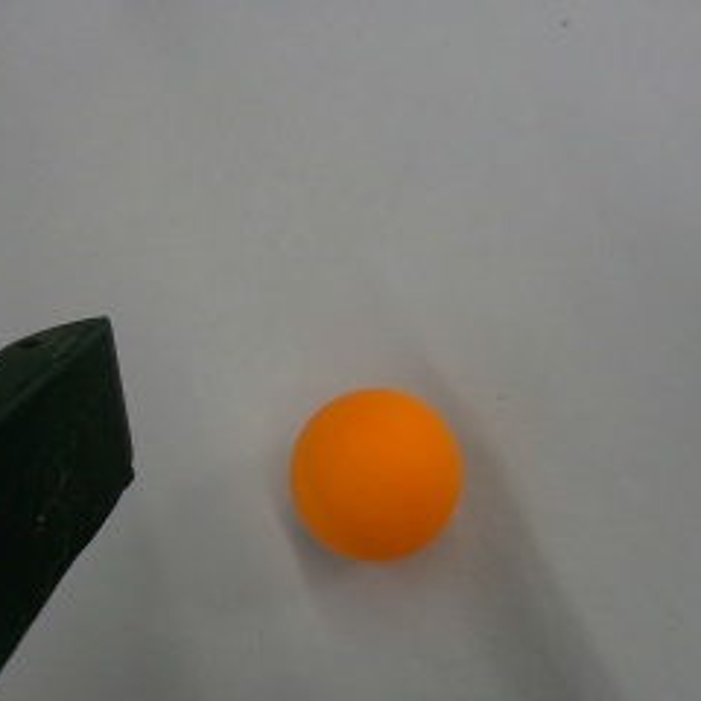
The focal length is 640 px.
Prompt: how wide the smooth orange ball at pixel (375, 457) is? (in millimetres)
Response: approx. 39 mm

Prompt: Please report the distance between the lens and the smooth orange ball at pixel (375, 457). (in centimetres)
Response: approx. 14.1 cm

